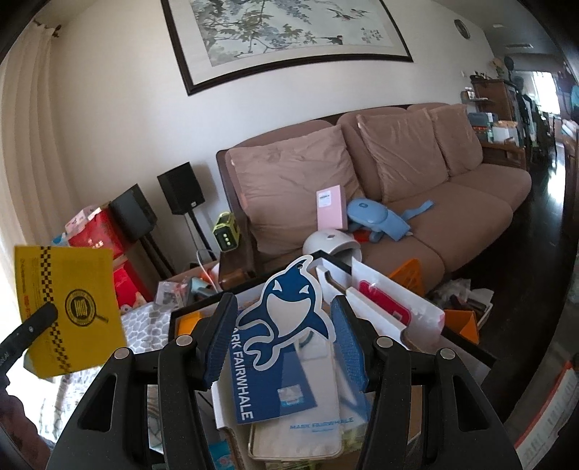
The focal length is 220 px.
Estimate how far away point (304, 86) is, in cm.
108.0
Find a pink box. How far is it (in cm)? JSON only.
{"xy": [330, 199], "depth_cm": 83.9}
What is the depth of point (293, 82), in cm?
105.8
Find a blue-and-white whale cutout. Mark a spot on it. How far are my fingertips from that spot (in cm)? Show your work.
Where the fingertips would meet: at (284, 300), depth ~ 12.9 cm
Blue-and-white whale cutout: at (288, 307), depth ~ 12.4 cm
Ahead = object depth - fingertip depth = 12.4 - 12.9 = -0.5 cm
Right of the fingertips ~ 0.2 cm
Down from the fingertips ~ 0.3 cm
Total distance = sqrt(ahead**2 + right**2 + down**2) = sqrt((-0.5)**2 + 0.2**2 + 0.3**2) = 0.6 cm
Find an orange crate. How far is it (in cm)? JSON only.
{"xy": [409, 274], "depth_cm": 55.7}
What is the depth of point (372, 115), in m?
1.026
